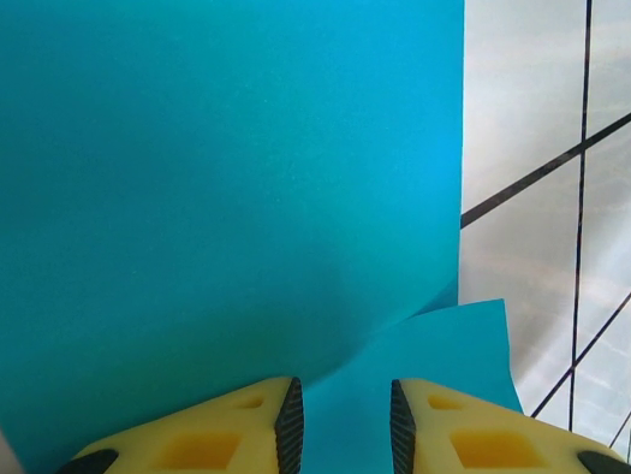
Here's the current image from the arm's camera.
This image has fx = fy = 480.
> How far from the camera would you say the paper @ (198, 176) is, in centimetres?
I'd estimate 7.5cm.
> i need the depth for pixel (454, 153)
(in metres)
Approximately 0.116m.
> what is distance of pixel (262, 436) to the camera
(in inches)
Somewhere near 2.7in.
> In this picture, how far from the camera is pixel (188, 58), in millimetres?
That's 70mm.
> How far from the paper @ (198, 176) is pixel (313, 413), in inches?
2.3in
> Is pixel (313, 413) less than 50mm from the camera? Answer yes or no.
no
